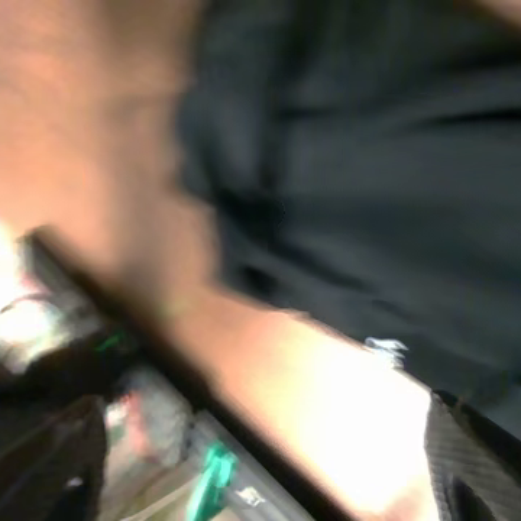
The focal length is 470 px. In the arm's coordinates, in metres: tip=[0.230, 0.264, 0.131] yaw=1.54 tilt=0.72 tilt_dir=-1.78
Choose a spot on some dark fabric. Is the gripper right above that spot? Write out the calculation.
Dark fabric: at (462, 183)
Spot straight below the gripper: (461, 284)
Gap right in the image ~ -0.004 m
Gap up in the image ~ 0.037 m
Image right, in the arm's axes = (cos(yaw), sin(yaw)) = (cos(1.54), sin(1.54)) = (0.031, 1.000)
Image up, in the arm's axes = (-sin(yaw), cos(yaw)) = (-1.000, 0.031)
Move = gap right * image right + gap up * image up = -0.004 * (0.031, 1.000) + 0.037 * (-1.000, 0.031) = (-0.037, -0.003) m
New position = tip + move = (0.230, 0.264) + (-0.037, -0.003) = (0.193, 0.261) m
Length of the move = sqrt((-0.037)**2 + (-0.003)**2) = 0.037 m
Lined up (within 0.02 m)? 0.037 >= 0.02, so no
